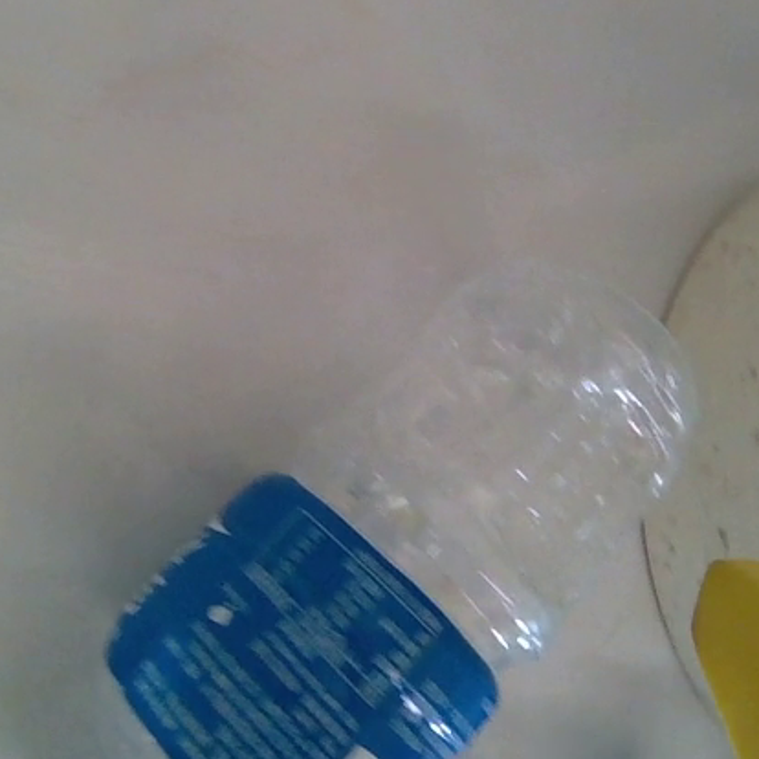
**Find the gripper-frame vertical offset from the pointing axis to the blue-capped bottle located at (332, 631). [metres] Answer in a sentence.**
I'd say 0.02 metres down.

